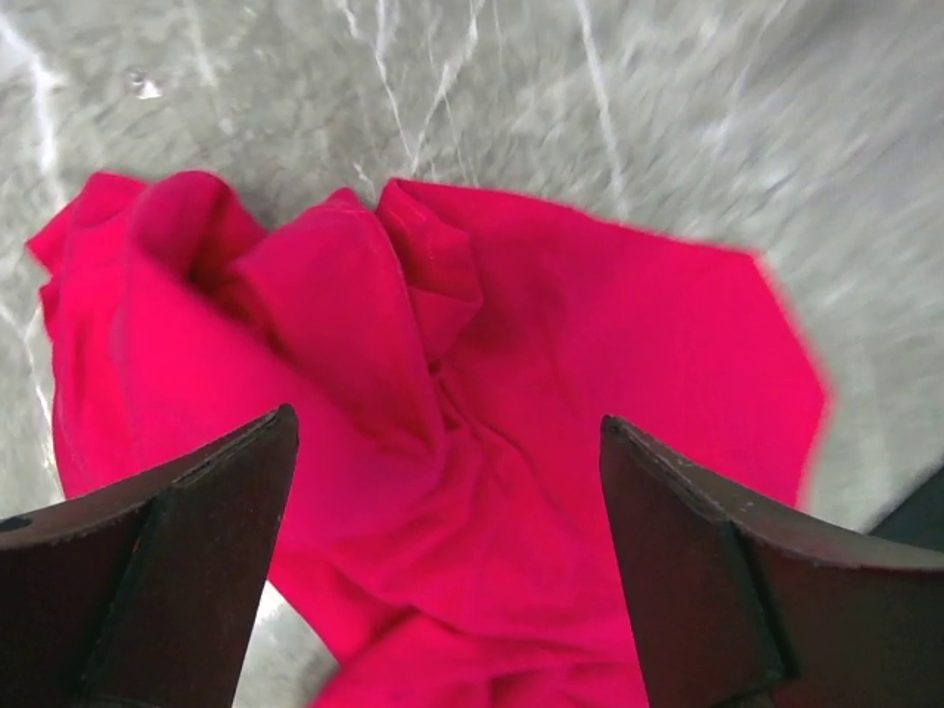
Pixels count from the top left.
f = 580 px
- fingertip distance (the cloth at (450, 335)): 4.3 inches
